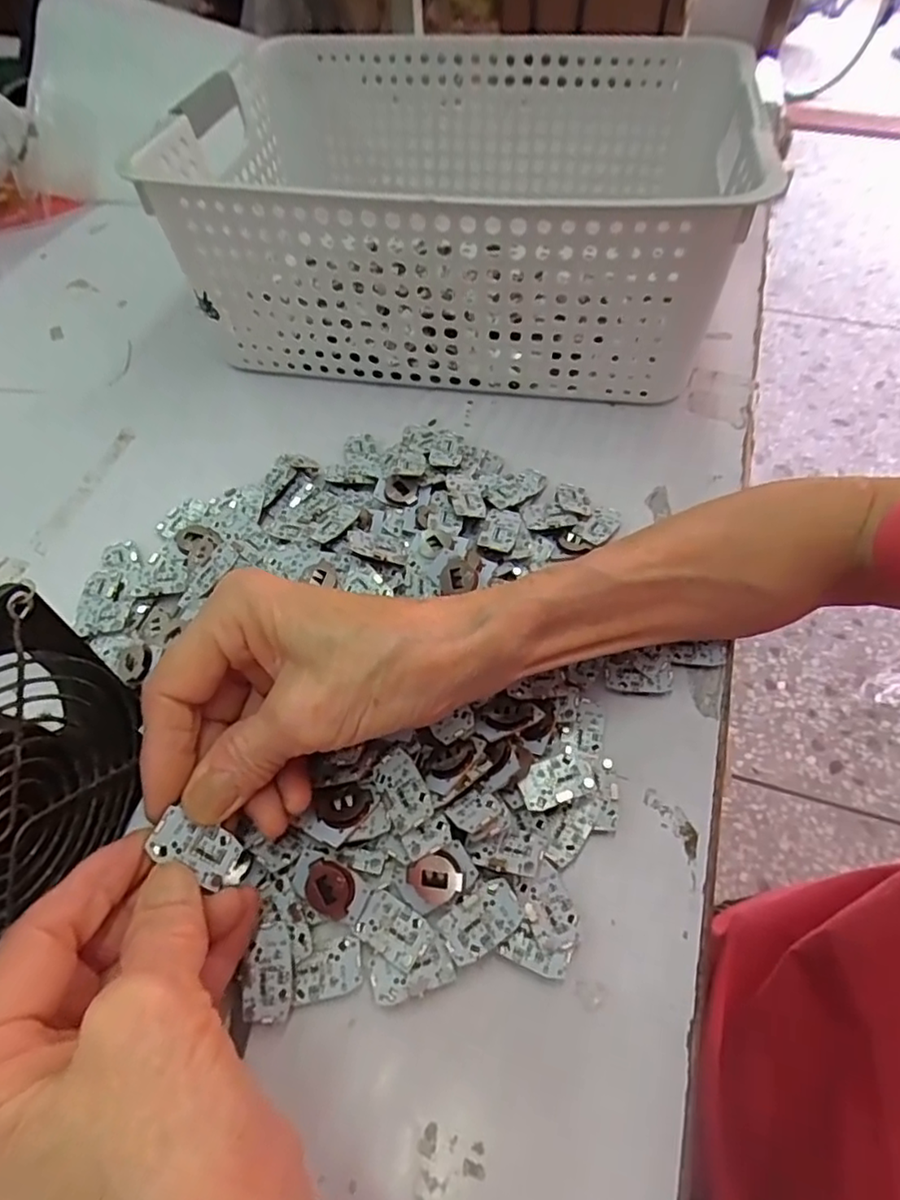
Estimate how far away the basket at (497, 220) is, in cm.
43.4
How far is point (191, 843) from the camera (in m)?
0.205
